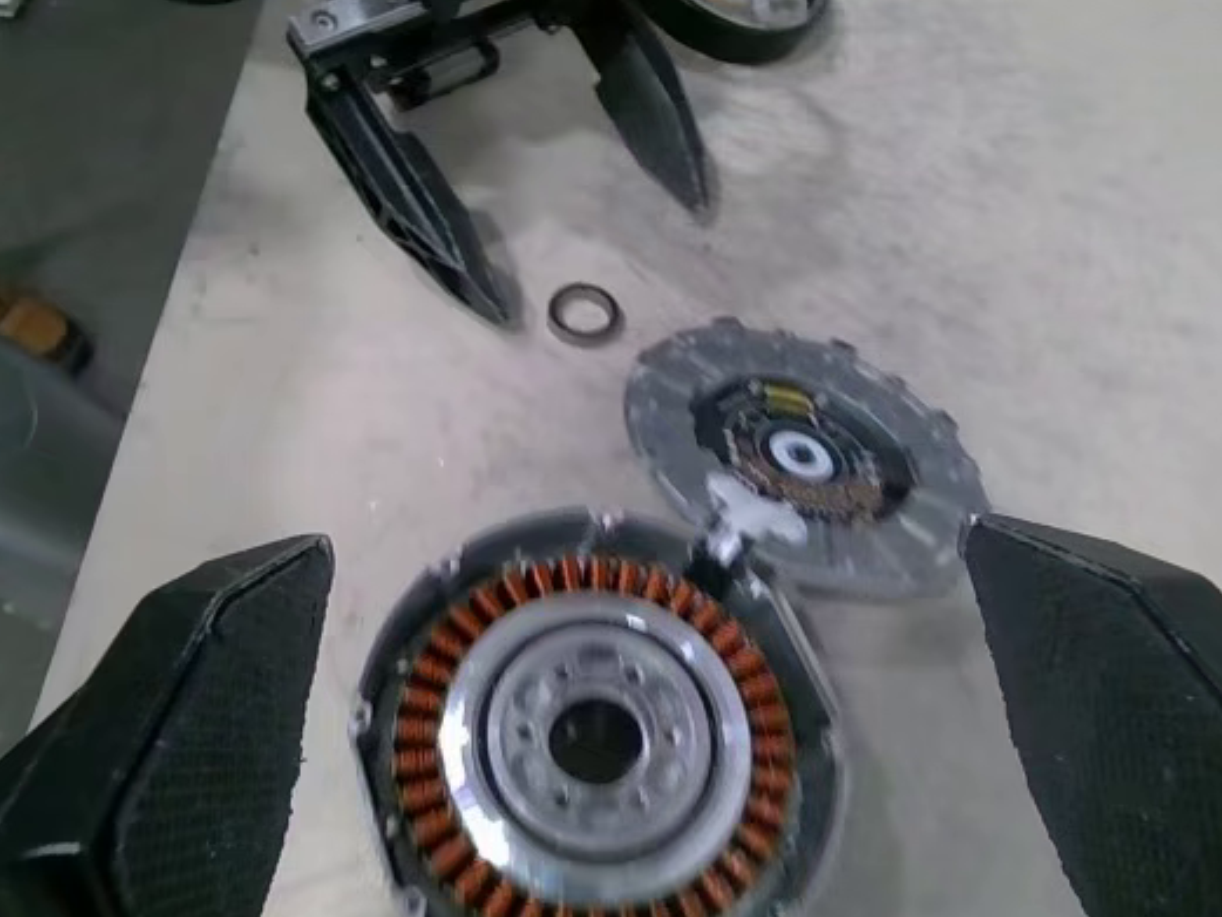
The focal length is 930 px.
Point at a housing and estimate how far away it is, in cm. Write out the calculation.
Pixel: (594, 742)
Opposite edges: (373, 819), (823, 688)
Apparent span = √((823 - 373)² + (819 - 688)²) = 469 px
True span ≈ 9.0 cm
Distance = focal length × true span / apparent span = 930 × 9.0 / 469 = 17.8 cm
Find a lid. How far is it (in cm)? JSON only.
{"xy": [805, 458], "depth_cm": 23.0}
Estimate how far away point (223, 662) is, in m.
0.075
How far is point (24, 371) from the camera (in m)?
0.373
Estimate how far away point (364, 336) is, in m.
0.255
